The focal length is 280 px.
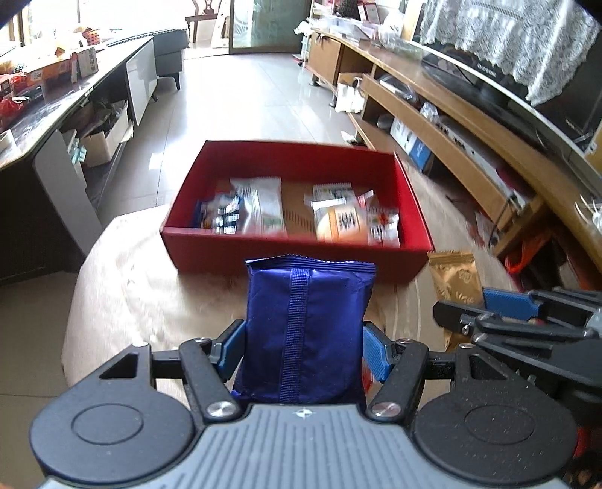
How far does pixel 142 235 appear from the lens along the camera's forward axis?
0.317 m

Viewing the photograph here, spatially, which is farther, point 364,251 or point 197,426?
point 364,251

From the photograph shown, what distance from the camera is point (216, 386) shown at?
7.1 cm

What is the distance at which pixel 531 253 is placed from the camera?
16.64 inches

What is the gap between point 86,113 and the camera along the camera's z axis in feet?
1.835

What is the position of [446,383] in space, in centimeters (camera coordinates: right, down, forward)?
(15.3, 13.1, 25.3)

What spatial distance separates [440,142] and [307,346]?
60.5 centimetres

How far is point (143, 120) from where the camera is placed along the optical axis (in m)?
1.028

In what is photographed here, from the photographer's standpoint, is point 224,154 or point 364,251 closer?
point 364,251

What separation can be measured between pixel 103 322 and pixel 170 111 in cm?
122.7

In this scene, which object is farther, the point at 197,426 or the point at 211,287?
the point at 211,287

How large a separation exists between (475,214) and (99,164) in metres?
1.074

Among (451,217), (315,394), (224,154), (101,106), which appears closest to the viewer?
(315,394)

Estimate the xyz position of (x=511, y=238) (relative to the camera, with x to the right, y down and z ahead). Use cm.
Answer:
(42.5, -4.7, 45.7)

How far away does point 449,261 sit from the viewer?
170mm

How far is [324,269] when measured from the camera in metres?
0.151

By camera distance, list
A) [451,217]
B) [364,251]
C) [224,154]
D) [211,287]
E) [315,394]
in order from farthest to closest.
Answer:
[451,217] > [224,154] > [211,287] > [364,251] > [315,394]

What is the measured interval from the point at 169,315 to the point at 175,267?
0.054 metres

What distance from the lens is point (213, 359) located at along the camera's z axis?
0.098m

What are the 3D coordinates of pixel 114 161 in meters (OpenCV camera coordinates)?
(-0.537, -0.284, 0.628)

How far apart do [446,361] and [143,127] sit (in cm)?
132.9

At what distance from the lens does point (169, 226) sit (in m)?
0.256

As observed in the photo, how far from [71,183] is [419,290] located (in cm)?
59.4
